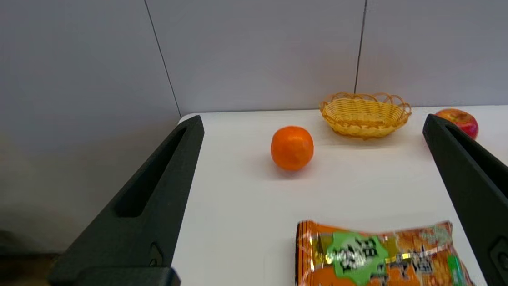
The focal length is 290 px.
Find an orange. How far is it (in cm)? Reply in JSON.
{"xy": [292, 147], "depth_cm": 48.8}
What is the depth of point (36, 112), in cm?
66.7
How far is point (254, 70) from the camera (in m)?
0.624
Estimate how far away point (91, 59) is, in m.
0.591
